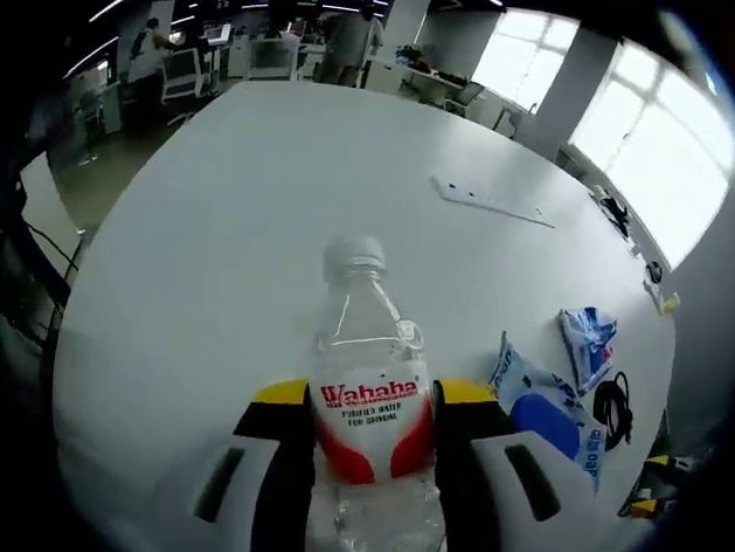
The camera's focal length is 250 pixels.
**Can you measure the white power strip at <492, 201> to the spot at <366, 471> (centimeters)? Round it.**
40 cm

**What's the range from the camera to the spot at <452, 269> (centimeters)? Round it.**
24 cm

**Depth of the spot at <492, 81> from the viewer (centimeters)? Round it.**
263 cm

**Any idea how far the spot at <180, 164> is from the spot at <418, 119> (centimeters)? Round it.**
55 cm

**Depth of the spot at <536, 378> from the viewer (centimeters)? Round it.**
17 cm

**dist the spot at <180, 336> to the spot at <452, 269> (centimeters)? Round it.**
25 cm

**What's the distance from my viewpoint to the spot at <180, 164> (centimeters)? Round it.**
24 cm

